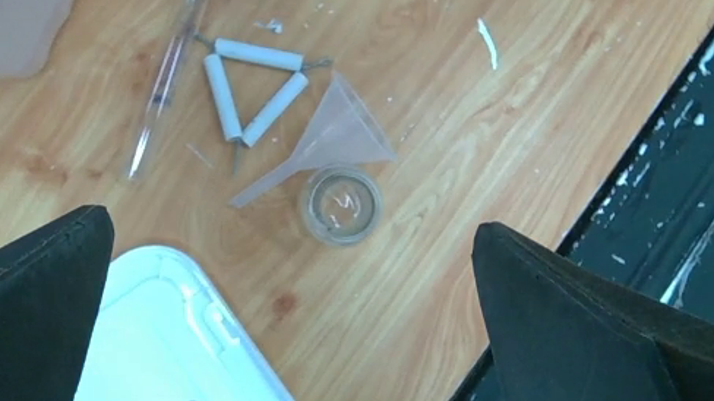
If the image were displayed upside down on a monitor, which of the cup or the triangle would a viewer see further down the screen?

the triangle

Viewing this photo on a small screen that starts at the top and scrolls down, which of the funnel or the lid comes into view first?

the funnel

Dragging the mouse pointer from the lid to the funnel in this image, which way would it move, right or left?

right

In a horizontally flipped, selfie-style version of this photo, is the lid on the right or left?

right

